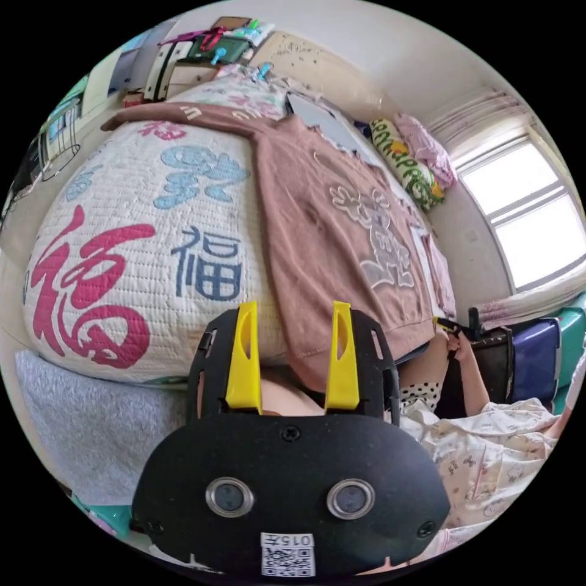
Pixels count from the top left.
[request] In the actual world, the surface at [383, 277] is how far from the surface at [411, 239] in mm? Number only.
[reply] 507
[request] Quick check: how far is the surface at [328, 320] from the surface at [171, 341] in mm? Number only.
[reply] 260
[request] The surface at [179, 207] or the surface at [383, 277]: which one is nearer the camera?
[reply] surface at [179, 207]
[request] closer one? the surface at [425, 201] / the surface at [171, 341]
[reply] surface at [171, 341]
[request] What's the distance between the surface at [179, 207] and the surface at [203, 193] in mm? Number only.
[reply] 61
